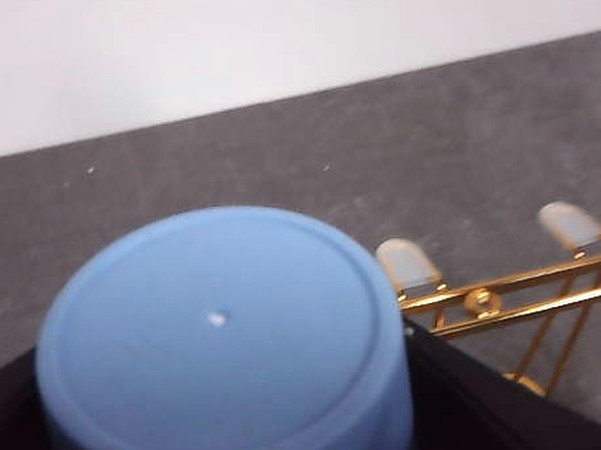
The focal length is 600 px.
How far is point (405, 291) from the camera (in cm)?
22.8
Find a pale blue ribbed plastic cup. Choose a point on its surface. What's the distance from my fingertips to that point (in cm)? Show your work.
Where the fingertips would meet: at (239, 335), depth ≈ 13.3 cm
Pale blue ribbed plastic cup: at (223, 361), depth ≈ 8.7 cm
Ahead = object depth − fingertip depth = 8.7 − 13.3 = -4.6 cm
Right of the fingertips ≈ -0.2 cm
Down from the fingertips ≈ -0.5 cm
Total distance = √(ahead² + right² + down²) = √((-4.6)² + (-0.2)² + (-0.5)²) = 4.6 cm
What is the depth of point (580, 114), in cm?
61.5
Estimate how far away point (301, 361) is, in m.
0.086
